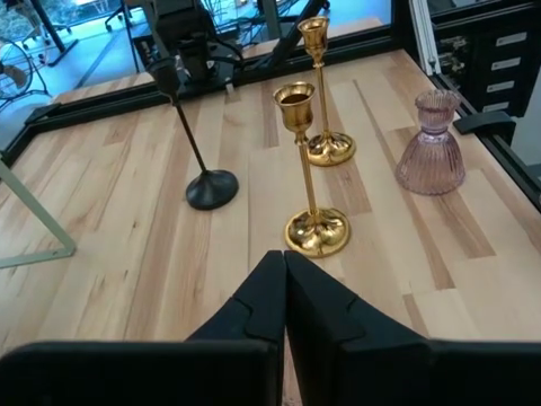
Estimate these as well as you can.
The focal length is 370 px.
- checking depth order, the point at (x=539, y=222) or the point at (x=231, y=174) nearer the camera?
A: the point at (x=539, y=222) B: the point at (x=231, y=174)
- A
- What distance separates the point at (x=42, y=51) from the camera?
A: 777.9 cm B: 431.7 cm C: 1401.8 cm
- B
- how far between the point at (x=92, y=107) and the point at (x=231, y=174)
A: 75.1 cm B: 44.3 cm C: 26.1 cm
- B
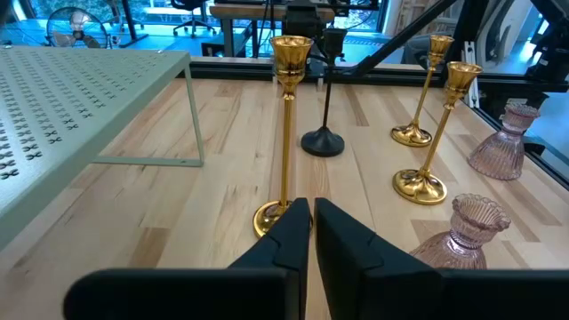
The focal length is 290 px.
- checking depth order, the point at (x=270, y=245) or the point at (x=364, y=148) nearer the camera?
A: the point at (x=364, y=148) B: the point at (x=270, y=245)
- B
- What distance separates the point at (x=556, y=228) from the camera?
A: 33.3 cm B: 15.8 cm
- A
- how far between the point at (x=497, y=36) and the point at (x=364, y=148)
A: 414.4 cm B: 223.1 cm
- B
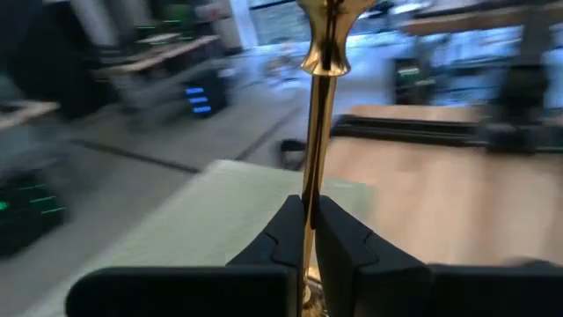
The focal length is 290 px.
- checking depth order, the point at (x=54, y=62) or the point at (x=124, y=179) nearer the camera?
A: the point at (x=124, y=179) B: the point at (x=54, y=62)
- A
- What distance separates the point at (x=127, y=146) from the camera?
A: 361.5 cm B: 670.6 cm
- A
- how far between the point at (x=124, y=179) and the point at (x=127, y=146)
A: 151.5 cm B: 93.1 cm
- B
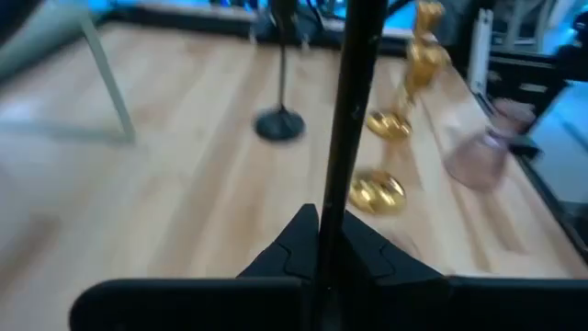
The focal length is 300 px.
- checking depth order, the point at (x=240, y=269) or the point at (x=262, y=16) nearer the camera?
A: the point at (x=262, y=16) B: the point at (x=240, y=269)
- B
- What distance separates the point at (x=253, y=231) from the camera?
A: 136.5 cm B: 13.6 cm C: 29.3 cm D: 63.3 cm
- C
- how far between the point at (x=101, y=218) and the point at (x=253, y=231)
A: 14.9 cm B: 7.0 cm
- A
